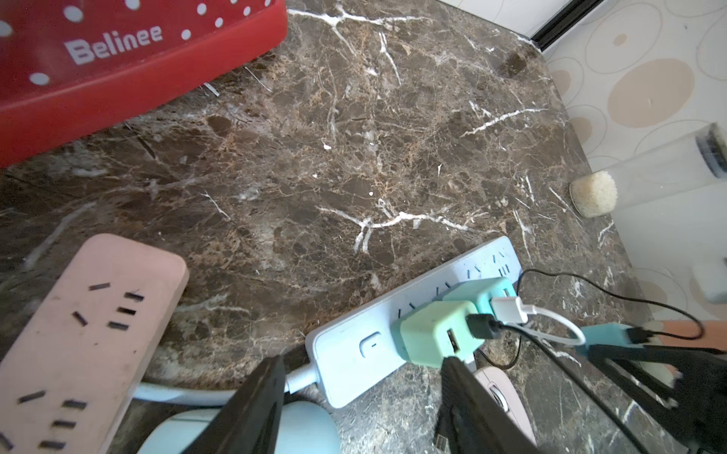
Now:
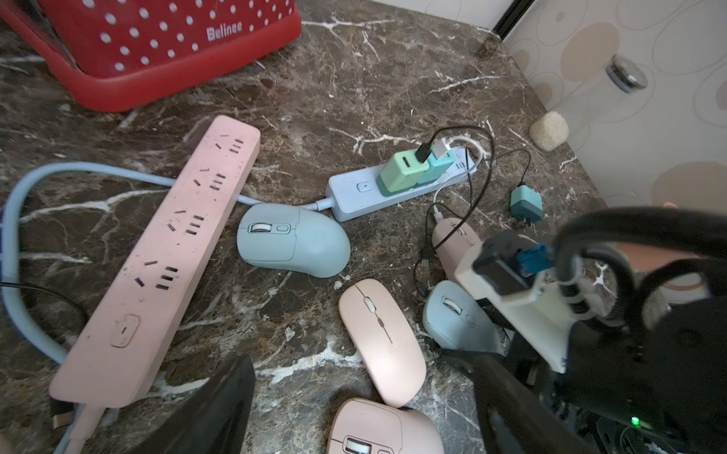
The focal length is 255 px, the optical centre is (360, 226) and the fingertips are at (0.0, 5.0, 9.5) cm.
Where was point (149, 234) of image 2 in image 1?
out of view
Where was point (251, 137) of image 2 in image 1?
[164, 282]
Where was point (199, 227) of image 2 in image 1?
out of view
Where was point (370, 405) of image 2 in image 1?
out of view
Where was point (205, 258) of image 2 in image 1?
out of view
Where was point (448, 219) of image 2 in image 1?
[483, 370]
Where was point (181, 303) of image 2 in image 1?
out of view
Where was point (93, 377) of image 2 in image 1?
out of view
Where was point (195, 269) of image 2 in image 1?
out of view
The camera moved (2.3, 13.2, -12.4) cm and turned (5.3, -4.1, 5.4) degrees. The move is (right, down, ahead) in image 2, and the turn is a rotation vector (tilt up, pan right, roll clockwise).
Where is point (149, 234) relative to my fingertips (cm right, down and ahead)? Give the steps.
In image 1: out of view, so can't triangulate
Estimated depth: about 19.1 cm
Right of the camera = (x - centre x) * depth / focal length = (149 - 360) * 19.1 / 255 = -15.8 cm
Down from the camera = (y - centre y) * depth / focal length = (234 - 226) * 19.1 / 255 = 0.6 cm
Offset = (right, down, depth) - fingertips = (-15.8, 0.6, 19.1) - (0.0, 5.0, 9.5) = (-15.8, -4.4, 9.6) cm
Between the fingers? no
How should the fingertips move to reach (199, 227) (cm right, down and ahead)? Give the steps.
In image 1: out of view, so can't triangulate
Estimated depth: about 20.6 cm
Right of the camera = (x - centre x) * depth / focal length = (199 - 360) * 20.6 / 255 = -13.0 cm
Down from the camera = (y - centre y) * depth / focal length = (227 - 226) * 20.6 / 255 = 0.1 cm
Offset = (right, down, depth) - fingertips = (-13.0, 0.1, 20.6) - (0.0, 5.0, 9.5) = (-13.0, -4.9, 11.1) cm
Between the fingers? no
